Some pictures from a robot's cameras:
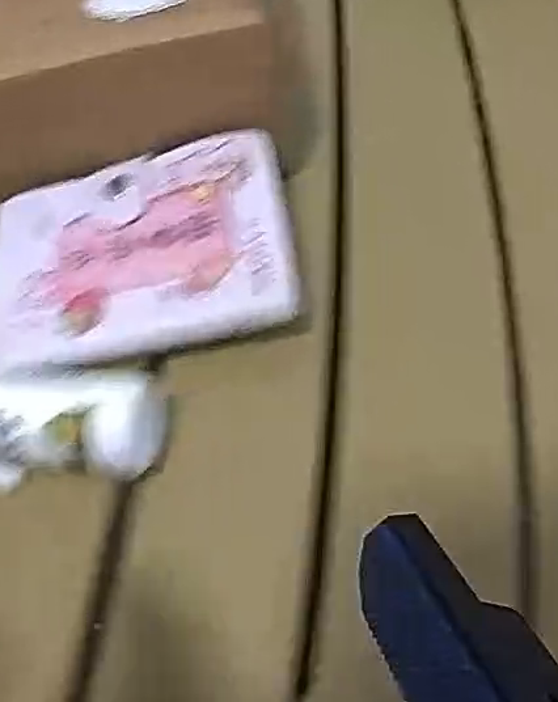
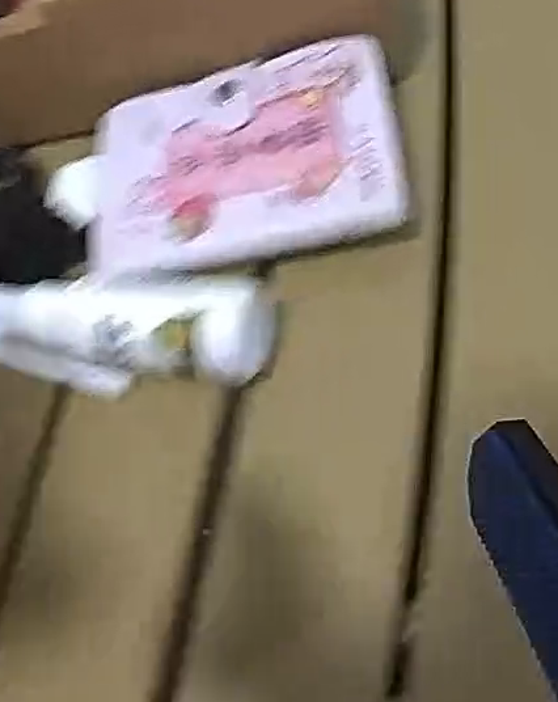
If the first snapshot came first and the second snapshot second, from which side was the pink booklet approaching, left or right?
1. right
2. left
2. left
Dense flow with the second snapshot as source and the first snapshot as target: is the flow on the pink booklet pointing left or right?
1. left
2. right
1. left
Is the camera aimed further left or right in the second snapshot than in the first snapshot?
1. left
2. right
1. left
